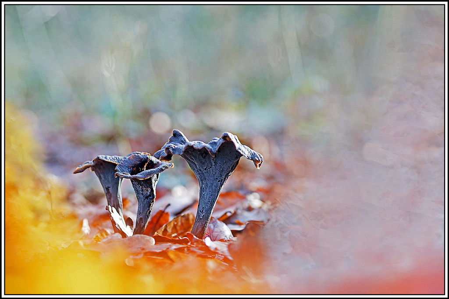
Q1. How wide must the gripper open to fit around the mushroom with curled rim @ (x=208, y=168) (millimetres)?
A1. 75 millimetres or so.

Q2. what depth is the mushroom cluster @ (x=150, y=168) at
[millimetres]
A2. I'd say 249 millimetres.

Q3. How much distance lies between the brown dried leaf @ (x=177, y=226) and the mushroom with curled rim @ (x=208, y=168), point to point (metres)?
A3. I'd say 0.070 metres.

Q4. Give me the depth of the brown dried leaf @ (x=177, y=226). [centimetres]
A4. 28.0 centimetres or so.

